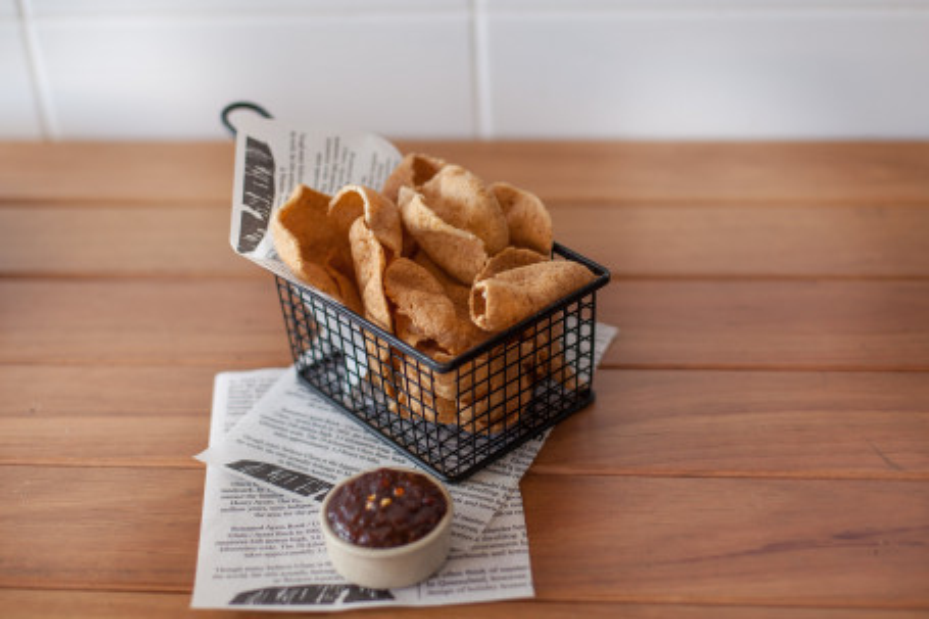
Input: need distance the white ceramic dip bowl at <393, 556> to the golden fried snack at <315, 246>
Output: 202mm
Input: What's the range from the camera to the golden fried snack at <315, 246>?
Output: 910mm
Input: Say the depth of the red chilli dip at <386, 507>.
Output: 810mm
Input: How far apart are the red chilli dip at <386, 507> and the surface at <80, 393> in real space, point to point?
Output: 265mm
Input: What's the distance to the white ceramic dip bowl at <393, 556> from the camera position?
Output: 796mm
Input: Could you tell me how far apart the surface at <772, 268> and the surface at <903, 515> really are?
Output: 271mm
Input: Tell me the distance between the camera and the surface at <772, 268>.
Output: 1082mm
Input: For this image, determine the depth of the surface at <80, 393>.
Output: 982mm
